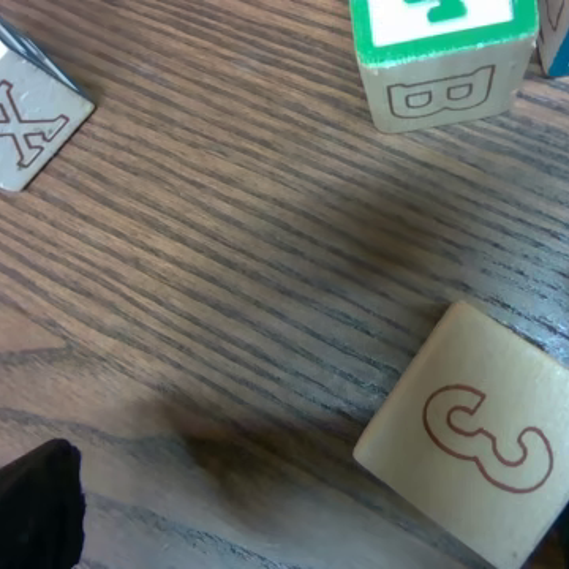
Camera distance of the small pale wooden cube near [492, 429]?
7.6 cm

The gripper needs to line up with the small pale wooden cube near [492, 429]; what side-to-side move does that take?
right 2.5 cm

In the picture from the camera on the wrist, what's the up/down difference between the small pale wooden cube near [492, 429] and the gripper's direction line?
up 2.0 cm

